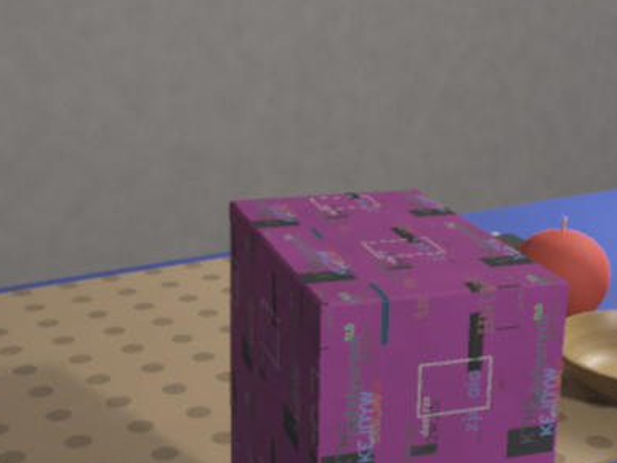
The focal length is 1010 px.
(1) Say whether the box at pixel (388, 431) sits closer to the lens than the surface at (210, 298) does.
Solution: Yep
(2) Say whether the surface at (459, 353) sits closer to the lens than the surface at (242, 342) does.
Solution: Yep
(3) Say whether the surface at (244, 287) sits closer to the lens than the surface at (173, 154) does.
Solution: Yep
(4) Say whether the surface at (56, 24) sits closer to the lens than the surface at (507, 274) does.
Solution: Nope
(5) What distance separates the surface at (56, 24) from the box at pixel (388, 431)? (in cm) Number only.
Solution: 253.0
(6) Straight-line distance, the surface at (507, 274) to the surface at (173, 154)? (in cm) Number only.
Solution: 262.2
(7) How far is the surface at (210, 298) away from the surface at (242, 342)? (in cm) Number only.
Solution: 38.9
